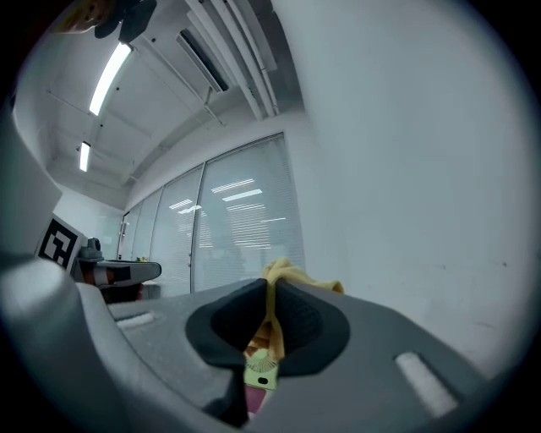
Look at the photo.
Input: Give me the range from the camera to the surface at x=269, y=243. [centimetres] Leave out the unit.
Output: 90.2
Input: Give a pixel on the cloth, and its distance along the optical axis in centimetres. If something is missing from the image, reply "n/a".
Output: x=286, y=273, 11.0 centimeters
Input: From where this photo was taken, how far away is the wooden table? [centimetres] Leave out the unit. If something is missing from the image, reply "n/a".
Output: n/a
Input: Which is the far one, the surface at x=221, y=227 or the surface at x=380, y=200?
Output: surface at x=221, y=227
